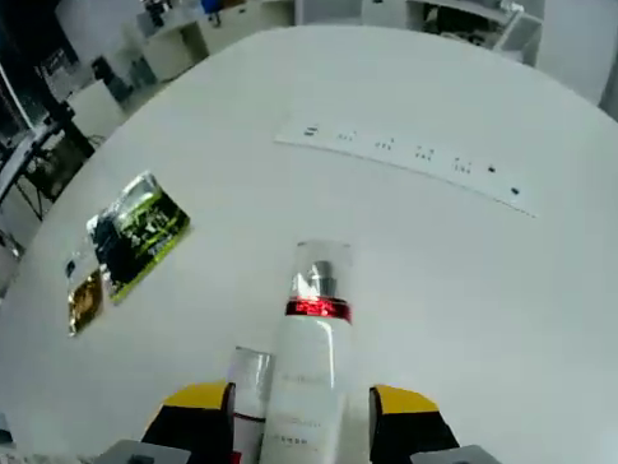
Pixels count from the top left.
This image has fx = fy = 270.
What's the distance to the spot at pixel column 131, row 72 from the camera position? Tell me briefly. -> Somewhere near 2744 millimetres.
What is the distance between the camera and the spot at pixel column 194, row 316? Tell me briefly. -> Its depth is about 190 millimetres.
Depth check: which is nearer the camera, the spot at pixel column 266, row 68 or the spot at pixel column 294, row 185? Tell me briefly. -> The spot at pixel column 294, row 185 is closest.
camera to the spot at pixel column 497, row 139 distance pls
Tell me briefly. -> I'd say 260 millimetres.
